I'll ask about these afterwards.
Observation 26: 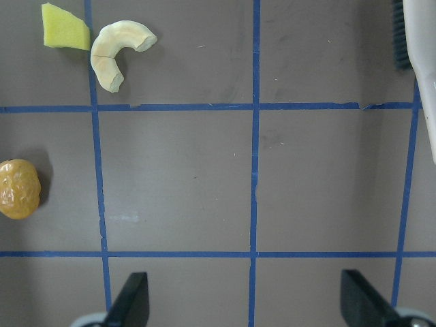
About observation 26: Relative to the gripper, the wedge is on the left.
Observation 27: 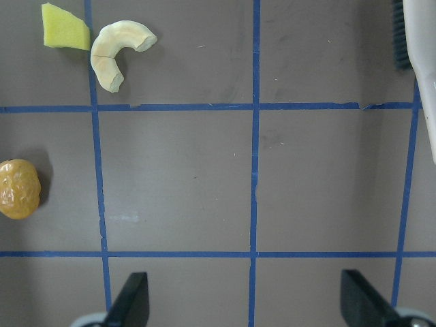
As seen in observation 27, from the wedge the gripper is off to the right.
